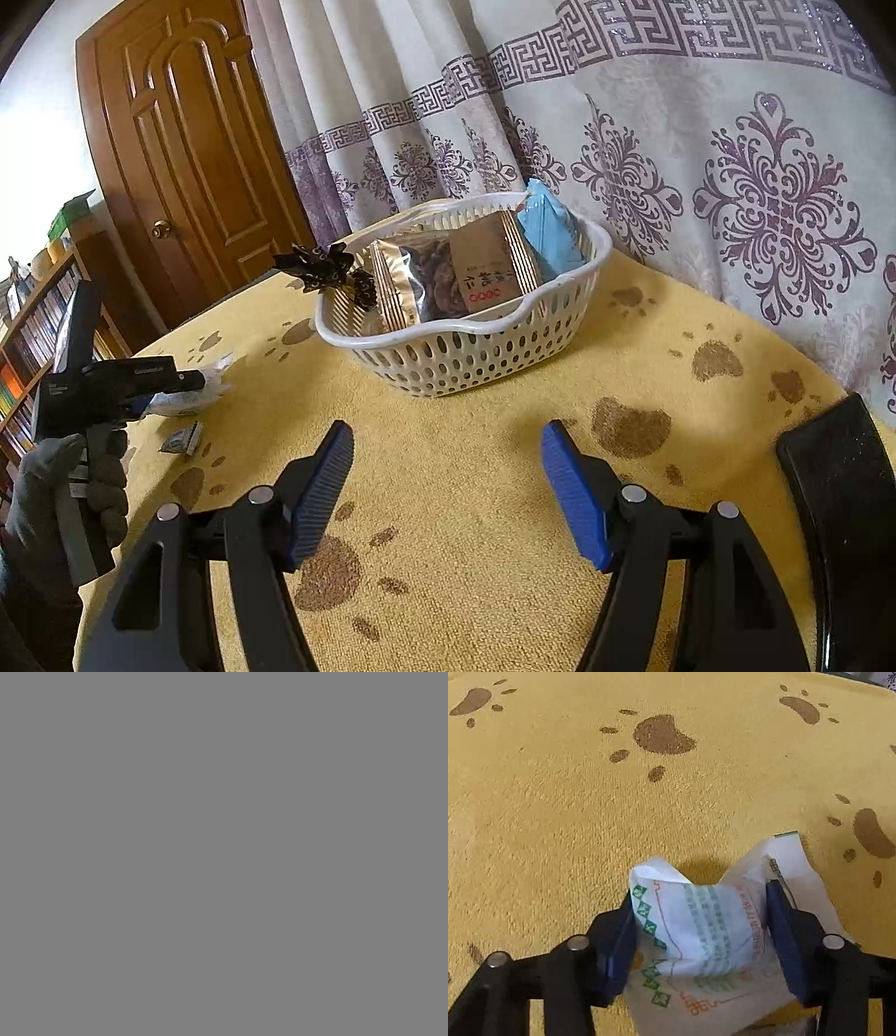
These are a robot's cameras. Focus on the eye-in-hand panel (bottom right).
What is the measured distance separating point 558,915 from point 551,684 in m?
0.192

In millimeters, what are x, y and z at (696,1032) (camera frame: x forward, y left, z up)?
(86, -6, -62)

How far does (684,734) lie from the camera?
0.188 meters

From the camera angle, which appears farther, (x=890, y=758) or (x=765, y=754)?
(x=890, y=758)

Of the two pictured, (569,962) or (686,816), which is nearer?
(569,962)

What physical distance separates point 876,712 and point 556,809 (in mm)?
369

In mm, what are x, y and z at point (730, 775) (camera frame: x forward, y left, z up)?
(175, -37, 50)

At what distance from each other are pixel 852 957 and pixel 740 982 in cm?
4.3

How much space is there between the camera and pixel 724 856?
0.149m

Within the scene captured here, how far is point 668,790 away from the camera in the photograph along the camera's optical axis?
16.4 cm

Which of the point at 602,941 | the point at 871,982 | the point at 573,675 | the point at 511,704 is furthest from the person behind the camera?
the point at 573,675

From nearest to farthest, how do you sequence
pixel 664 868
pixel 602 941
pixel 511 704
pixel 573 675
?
pixel 602 941 → pixel 664 868 → pixel 511 704 → pixel 573 675

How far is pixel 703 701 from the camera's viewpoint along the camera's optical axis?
0.689 feet

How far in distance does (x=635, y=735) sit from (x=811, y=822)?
0.424 feet

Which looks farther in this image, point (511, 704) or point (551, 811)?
point (511, 704)

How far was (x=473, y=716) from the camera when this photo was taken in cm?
17.4

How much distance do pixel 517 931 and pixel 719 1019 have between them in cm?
9.4

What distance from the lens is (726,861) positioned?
0.148 m

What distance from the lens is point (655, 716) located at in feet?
0.634

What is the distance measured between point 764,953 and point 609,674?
0.794 feet

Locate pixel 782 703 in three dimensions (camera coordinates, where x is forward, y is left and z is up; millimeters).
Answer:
(227, -102, 138)

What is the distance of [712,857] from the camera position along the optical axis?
148mm

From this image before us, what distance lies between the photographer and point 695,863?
0.145m
